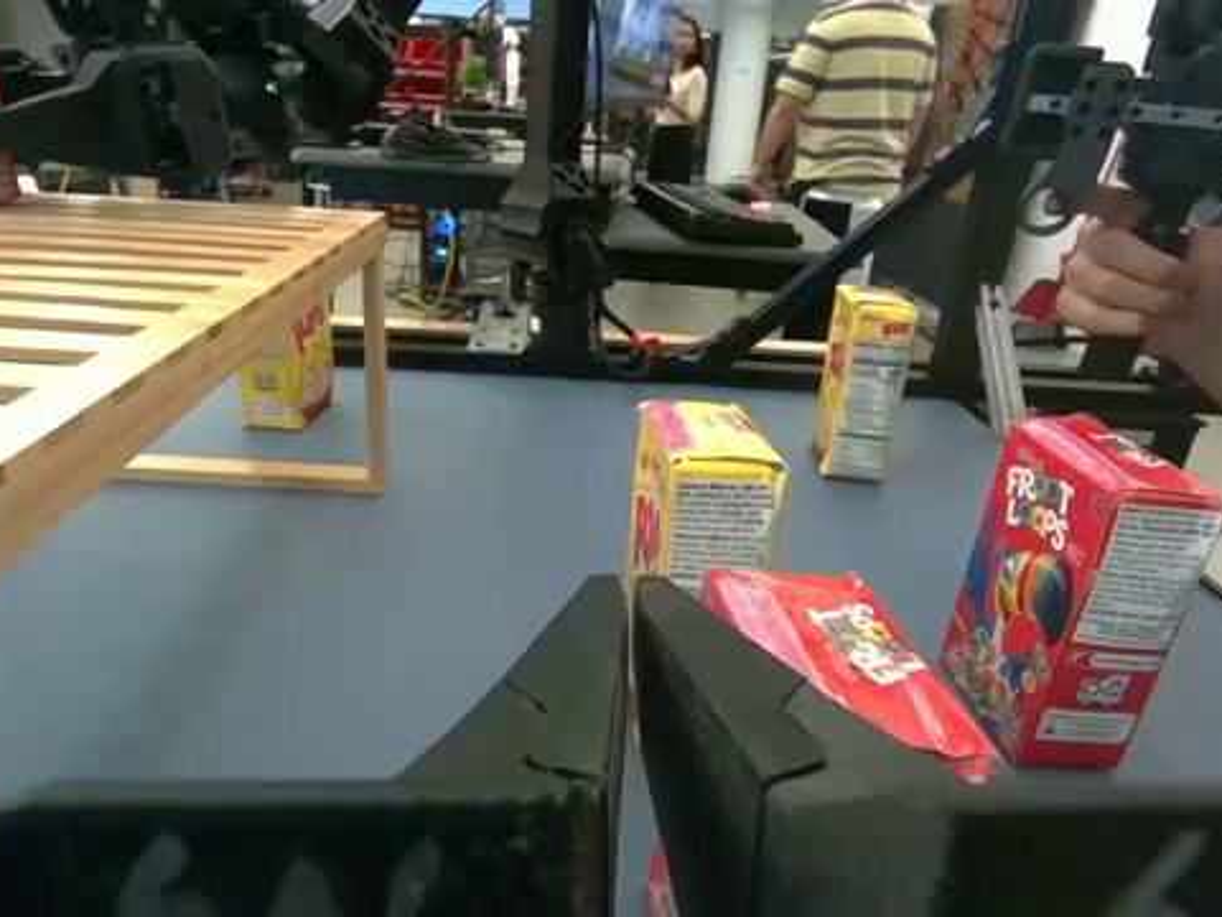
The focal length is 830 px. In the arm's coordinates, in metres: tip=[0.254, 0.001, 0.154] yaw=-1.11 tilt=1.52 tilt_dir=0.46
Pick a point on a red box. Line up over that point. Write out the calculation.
Red box: pixel (1098, 531)
Spot straight below the gripper: below the image
Offset right in the image ~ 0.185 m
Offset up in the image ~ 0.163 m
Image right, in the arm's axes = (cos(yaw), sin(yaw)) = (cos(-1.11), sin(-1.11)) = (0.445, -0.896)
Image up, in the arm's axes = (-sin(yaw), cos(yaw)) = (0.896, 0.445)
Move = offset right * image right + offset up * image up = 0.185 * (0.445, -0.896) + 0.163 * (0.896, 0.445) = (0.228, -0.093) m
Goal = tip + move = (0.254, 0.001) + (0.228, -0.093) = (0.482, -0.092) m
Distance to move = sqrt(0.228**2 + (-0.093)**2) = 0.246 m
Lined up already (within 0.02 m)? 0.246 >= 0.02, so no
